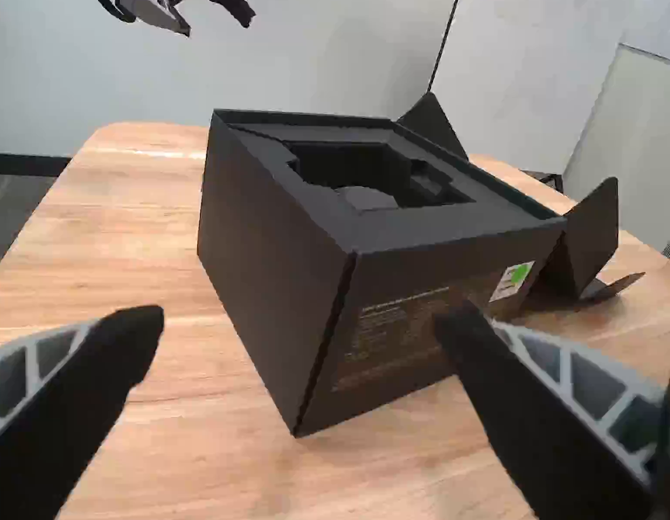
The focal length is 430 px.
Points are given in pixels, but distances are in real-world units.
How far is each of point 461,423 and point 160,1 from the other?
439mm

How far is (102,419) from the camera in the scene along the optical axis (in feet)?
0.263

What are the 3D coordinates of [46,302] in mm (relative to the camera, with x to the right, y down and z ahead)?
(-236, 40, 321)

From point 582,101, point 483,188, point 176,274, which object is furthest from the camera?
point 582,101

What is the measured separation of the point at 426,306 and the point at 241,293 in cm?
14.4

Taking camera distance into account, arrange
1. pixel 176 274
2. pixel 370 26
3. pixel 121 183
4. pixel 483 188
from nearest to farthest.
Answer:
pixel 483 188, pixel 176 274, pixel 121 183, pixel 370 26

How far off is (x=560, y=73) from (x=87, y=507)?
266.7 centimetres

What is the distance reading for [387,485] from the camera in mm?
280

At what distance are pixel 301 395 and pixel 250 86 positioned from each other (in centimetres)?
191.8

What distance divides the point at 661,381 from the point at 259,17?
192.0 centimetres

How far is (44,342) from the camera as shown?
0.251ft

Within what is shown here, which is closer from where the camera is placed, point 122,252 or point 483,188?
point 483,188

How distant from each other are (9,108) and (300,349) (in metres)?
2.063

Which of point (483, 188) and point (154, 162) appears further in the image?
point (154, 162)

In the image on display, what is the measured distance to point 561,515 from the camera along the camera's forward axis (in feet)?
0.241

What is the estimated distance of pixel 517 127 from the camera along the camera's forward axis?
230.1cm

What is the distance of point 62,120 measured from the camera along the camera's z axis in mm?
1703

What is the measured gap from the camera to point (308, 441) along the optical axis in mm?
293

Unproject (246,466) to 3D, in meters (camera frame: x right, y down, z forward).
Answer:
(-0.054, 0.130, 0.265)

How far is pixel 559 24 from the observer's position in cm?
199.3

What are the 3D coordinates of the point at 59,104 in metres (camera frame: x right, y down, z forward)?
(-1.234, -0.677, 1.652)

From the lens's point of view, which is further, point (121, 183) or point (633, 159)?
point (633, 159)

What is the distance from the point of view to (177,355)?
320mm
